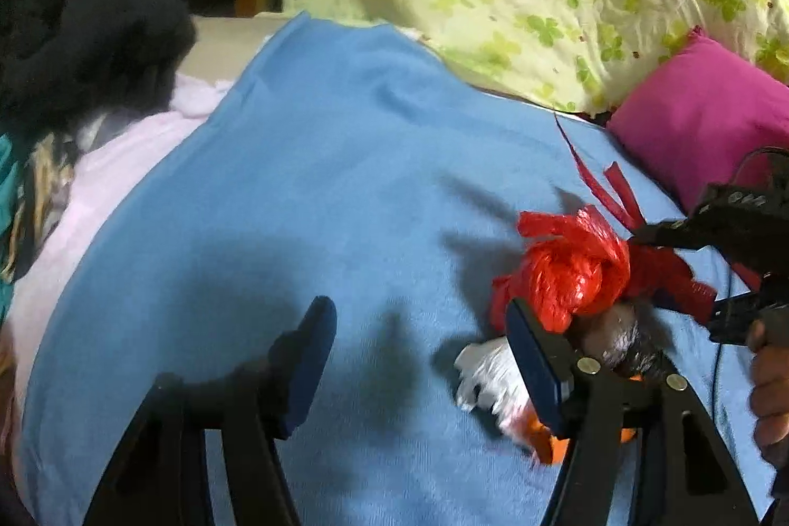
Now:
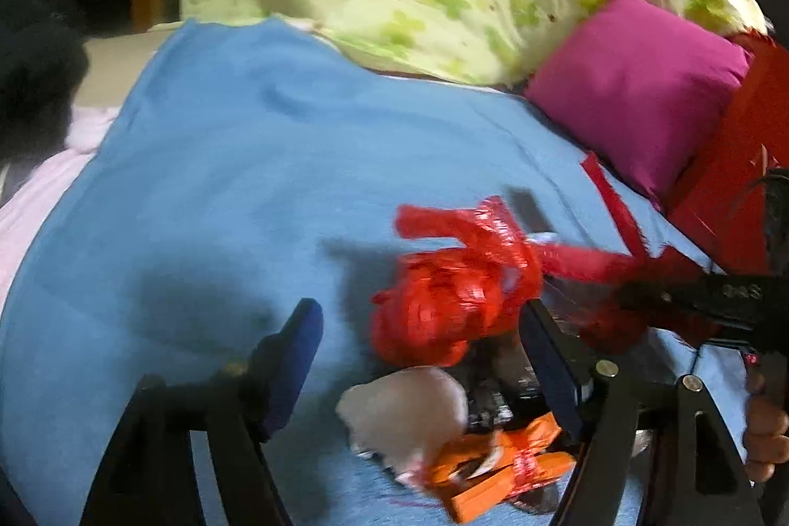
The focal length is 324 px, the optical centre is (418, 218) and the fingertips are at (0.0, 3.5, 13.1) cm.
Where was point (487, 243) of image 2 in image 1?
[586, 241]
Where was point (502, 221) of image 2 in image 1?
[597, 225]
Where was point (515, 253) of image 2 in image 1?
[609, 250]
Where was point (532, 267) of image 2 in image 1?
[623, 260]
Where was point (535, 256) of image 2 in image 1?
[625, 252]
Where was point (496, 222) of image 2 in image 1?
[592, 225]
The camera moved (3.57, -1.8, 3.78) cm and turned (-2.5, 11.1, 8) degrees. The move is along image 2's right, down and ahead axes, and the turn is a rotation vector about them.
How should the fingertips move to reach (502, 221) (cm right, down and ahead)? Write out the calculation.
Match in image 1: (597, 225)
Lens distortion: too large to triangulate
Depth ~ 14.8 cm
Right of the camera ~ 4.0 cm
Down from the camera ~ 0.2 cm
Offset = (right, down, depth) - fingertips = (4.0, 0.2, 14.8) - (0.0, 3.5, 13.1) = (4.0, -3.3, 1.7) cm
Would the fingertips close on that exact spot? no
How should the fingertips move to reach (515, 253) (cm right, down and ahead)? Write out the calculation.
Match in image 1: (609, 250)
Lens distortion: noticeable, but triangulation still works here
Without the rotation = (609, 250) rotated by (2.5, -11.1, -8) degrees = (533, 213)
Parallax in y = 213 - 253 = -40 px
Pixels from centre = 213 - 218 = -5 px
Depth = (focal length * move down - pixels from centre * move ahead) / parallax = (324 * (-1.8) - (-5) * 3.78) / (-40) = (-583.2 - (-18.9)) / (-40) = -564.3 / (-40) = 14.1 cm
Right of the camera ~ 4.4 cm
Down from the camera ~ 1.6 cm
Offset = (right, down, depth) - fingertips = (4.4, 1.6, 14.1) - (0.0, 3.5, 13.1) = (4.4, -1.9, 1.0) cm
Would the fingertips close on that exact spot? maybe
